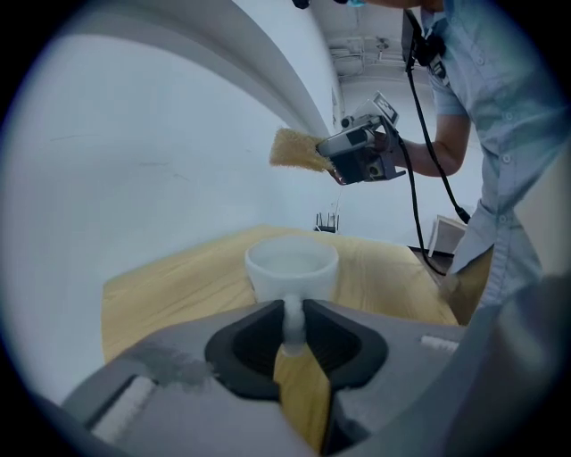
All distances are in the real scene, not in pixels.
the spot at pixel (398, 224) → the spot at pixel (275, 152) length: 2.974 metres.
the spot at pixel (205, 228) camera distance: 0.401 metres.
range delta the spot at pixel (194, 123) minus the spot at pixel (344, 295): 0.097 metres.
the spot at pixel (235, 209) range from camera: 0.510 metres.
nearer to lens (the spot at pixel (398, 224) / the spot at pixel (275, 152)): The spot at pixel (275, 152).
